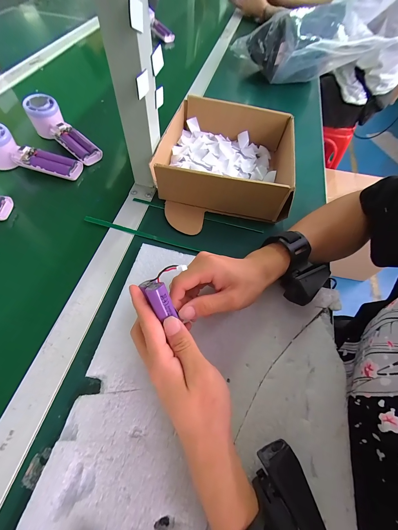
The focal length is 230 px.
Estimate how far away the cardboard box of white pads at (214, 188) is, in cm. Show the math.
Edge pixels: (149, 165), (295, 165)
True size ~ 25.6 cm
Size in the image = 295 - 149 = 146 px
Depth = focal length * true size / size in the image = 230 * 25.6 / 146 = 40.3 cm
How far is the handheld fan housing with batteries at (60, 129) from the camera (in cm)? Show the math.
Edge pixels: (27, 96), (91, 165)
True size ~ 18.0 cm
Size in the image = sqrt((91 - 27)**2 + (165 - 96)**2) = 94 px
Depth = focal length * true size / size in the image = 230 * 18.0 / 94 = 44.0 cm
